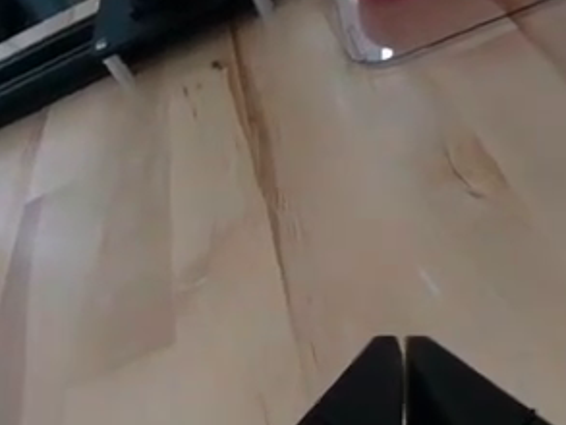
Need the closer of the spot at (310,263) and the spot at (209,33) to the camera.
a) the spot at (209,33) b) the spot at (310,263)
b
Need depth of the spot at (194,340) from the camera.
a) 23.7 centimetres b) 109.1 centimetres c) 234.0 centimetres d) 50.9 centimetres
a
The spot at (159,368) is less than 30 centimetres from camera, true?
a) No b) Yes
b
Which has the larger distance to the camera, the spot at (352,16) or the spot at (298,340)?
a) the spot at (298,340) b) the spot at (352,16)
b
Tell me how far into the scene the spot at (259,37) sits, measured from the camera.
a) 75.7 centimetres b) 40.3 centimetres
b
